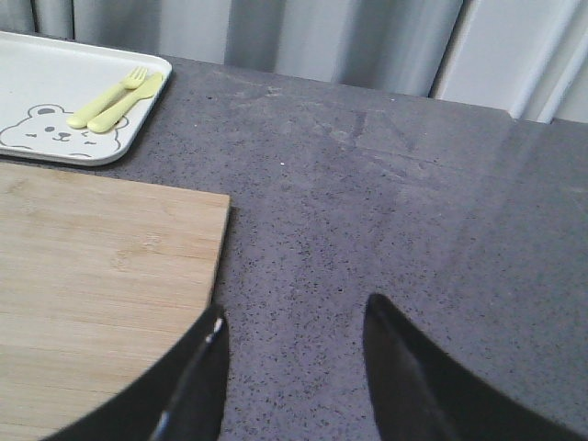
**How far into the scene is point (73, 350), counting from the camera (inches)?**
Somewhere near 10.7 inches.

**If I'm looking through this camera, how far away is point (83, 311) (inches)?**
Looks like 11.6 inches.

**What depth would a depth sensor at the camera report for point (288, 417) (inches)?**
10.9 inches.

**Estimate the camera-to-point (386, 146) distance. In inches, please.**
Roughly 22.3 inches from the viewpoint.

